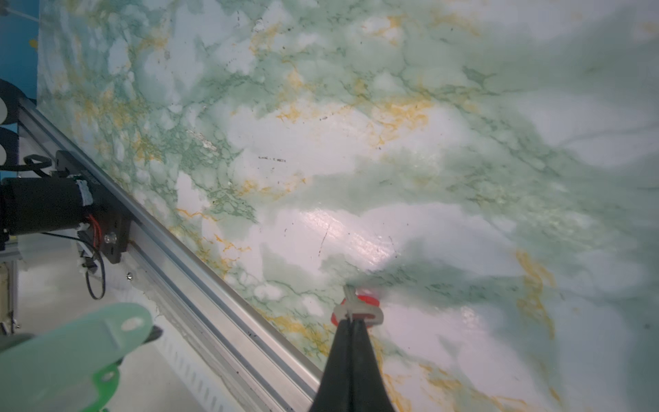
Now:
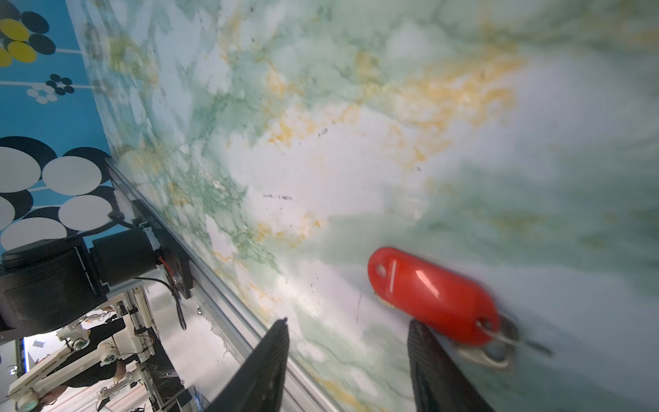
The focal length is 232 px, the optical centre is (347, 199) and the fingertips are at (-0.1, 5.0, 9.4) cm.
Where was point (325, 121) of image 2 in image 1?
[327, 112]
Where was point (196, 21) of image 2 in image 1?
[232, 17]
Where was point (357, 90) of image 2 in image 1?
[352, 98]
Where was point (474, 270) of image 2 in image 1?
[400, 206]
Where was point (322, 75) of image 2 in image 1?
[331, 84]
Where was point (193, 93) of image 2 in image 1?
[207, 65]
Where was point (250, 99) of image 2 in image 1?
[268, 84]
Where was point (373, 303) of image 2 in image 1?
[334, 238]
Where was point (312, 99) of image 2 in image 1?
[320, 96]
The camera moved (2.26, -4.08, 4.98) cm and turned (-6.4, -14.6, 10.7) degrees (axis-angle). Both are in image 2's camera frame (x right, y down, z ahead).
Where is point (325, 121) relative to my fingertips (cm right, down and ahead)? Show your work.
Same point in image 1: (327, 112)
Lens distortion: small
Without the rotation = (327, 112) rotated by (6.4, 14.6, -10.7) degrees = (367, 81)
Disparity in x = 367 − 325 = 42 px
Pixels from centre = 367 − 347 = 20 px
Depth = (focal length × move right − pixels from centre × move ahead) ÷ disparity = (232 × 2.26 − 20 × 4.98) ÷ 42 = (524.32 − 99.6) ÷ 42 = 424.72 ÷ 42 = 10.1 cm
Right of the camera ≈ -1.0 cm
Down from the camera ≈ -3.2 cm
Offset = (right, down, depth) − fingertips = (-1.0, -3.2, 10.1) − (-0.1, 5.0, 9.4) = (-0.9, -8.2, 0.7) cm
Between the fingers? no
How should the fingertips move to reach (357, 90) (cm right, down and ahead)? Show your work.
Same point in image 1: (352, 98)
Lens distortion: small
Without the rotation = (352, 98) rotated by (6.4, 14.6, -10.7) degrees = (391, 57)
Disparity in x = 391 − 357 = 34 px
Pixels from centre = 391 − 347 = 44 px
Depth = (focal length × move right − pixels from centre × move ahead) ÷ disparity = (232 × 2.26 − 44 × 4.98) ÷ 34 = (524.32 − 219.12) ÷ 34 = 305.2 ÷ 34 = 9.0 cm
Right of the camera ≈ 0.4 cm
Down from the camera ≈ -4.0 cm
Offset = (right, down, depth) − fingertips = (0.4, -4.0, 9.0) − (-0.1, 5.0, 9.4) = (0.5, -9.0, -0.4) cm
Between the fingers? no
